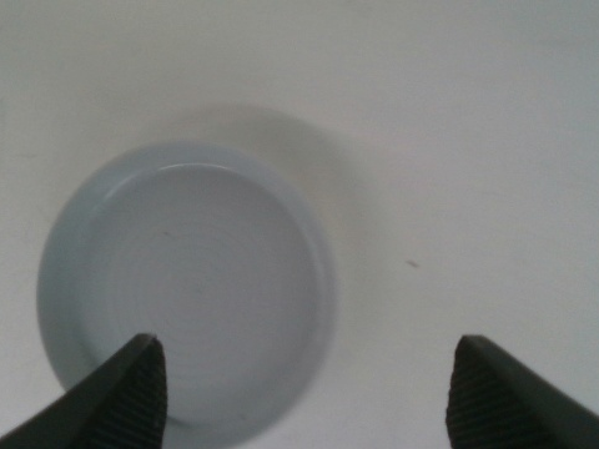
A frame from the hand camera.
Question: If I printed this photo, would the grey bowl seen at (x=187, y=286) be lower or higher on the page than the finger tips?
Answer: higher

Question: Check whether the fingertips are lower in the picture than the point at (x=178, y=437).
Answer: no

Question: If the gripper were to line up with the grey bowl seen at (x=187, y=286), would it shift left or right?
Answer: left

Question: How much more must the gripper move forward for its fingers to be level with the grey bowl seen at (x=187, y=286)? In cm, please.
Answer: 19.8

